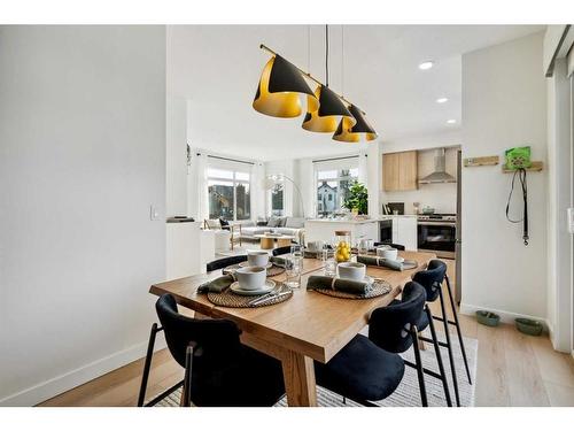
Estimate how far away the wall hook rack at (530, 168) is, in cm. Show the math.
Edges: (501, 167), (544, 166)
Physical span ≈ 35.7 cm
Span in pixels = √((544 - 501)² + (167 - 166)²) = 43 px
Focal length ≈ 290 px
Distance = focal length · physical span / span in pixels = 290 · 35.7 / 43 = 240.8 cm
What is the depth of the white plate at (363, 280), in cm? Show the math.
Edges: (337, 279), (374, 279)
Physical span ≈ 18.3 cm
Span in pixels = 374 - 337 = 37 px
Distance = focal length · physical span / span in pixels = 290 · 18.3 / 37 = 143.4 cm
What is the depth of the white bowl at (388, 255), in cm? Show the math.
Edges: (376, 251), (398, 255)
Physical span ≈ 13.8 cm
Span in pixels = √((398 - 376)² + (255 - 251)²) = 22 px
Distance = focal length · physical span / span in pixels = 290 · 13.8 / 22 = 181.9 cm
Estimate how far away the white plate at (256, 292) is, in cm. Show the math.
Edges: (229, 288), (275, 286)
Physical span ≈ 20.2 cm
Span in pixels = √((275 - 229)² + (288 - 286)²) = 46 px
Distance = focal length · physical span / span in pixels = 290 · 20.2 / 46 = 127.3 cm
